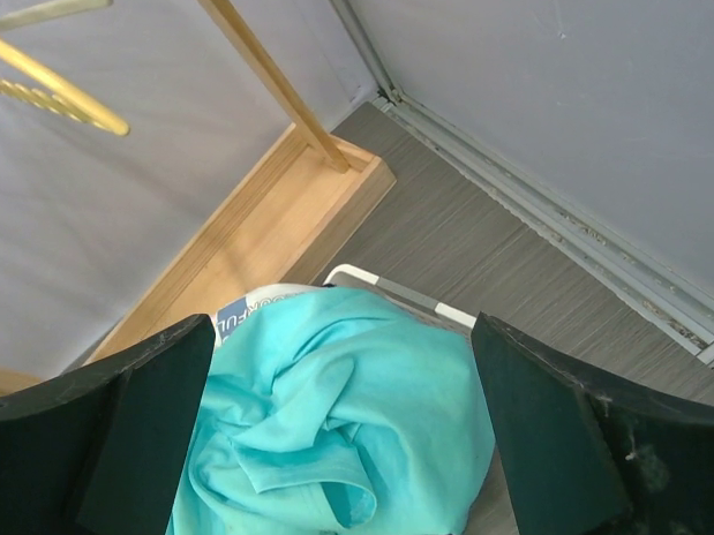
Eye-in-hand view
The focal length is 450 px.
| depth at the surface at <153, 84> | 66.1 cm |
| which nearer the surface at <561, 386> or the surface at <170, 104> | The surface at <561, 386> |
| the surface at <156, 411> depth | 10.7 cm |
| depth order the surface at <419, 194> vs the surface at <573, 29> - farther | The surface at <419, 194> |
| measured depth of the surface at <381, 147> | 72.8 cm |
